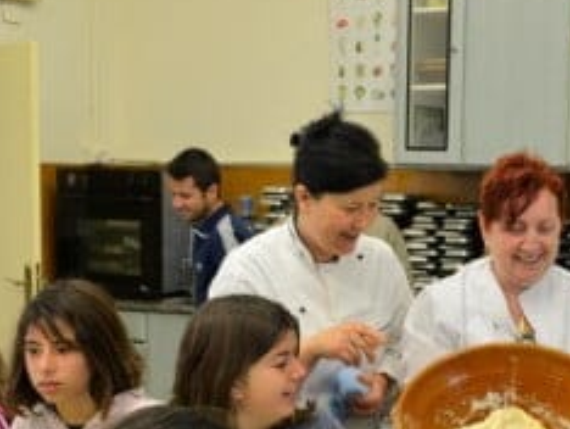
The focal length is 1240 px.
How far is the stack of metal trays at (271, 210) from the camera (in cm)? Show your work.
Endpoints: (268, 185), (268, 228)
Real size ≈ 19.1 cm
Size in the image = 228 - 185 = 43 px
Distance from the camera = focal length * real size / size in the image = 1240 * 19.1 / 43 = 550.8 cm
